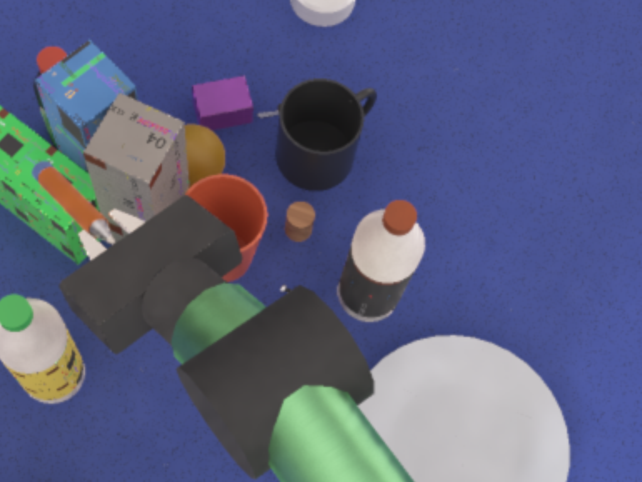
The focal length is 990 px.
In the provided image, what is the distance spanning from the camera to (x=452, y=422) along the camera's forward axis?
104.5 cm

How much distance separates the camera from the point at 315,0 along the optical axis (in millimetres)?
1193

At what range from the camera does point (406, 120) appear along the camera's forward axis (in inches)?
46.58

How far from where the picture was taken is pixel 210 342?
0.635m

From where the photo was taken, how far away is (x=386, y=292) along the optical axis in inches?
39.20

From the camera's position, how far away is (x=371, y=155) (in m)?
1.162

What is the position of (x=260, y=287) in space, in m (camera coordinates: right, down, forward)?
(-0.066, 0.051, 1.087)

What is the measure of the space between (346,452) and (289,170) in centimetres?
57.9

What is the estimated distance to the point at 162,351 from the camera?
3.444 ft

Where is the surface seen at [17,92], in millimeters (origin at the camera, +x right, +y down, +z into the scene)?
(-350, -170, 1151)

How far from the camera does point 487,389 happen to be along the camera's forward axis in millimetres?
1061

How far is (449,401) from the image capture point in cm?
105.4

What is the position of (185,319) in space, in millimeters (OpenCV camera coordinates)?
(-90, 52, 652)
